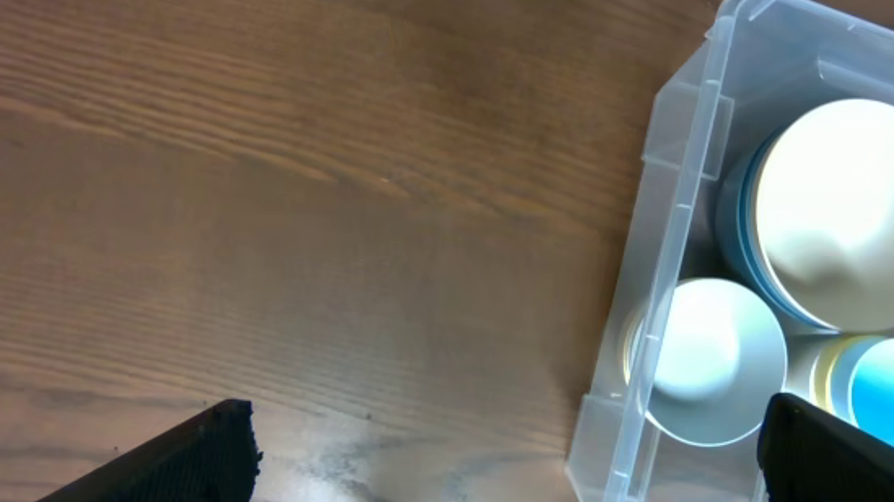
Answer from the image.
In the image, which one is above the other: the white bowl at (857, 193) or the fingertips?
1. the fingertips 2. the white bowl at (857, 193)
2

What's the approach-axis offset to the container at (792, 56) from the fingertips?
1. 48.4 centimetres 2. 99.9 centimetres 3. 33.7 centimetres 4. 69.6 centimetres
3

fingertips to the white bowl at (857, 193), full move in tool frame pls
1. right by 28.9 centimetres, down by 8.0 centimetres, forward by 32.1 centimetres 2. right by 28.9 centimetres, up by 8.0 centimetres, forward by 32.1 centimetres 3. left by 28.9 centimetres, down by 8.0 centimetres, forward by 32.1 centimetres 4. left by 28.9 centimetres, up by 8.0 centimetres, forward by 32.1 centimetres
1

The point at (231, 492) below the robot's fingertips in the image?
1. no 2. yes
2

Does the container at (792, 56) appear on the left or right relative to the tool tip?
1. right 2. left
1

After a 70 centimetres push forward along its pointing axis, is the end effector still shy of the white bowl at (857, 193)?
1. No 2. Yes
1

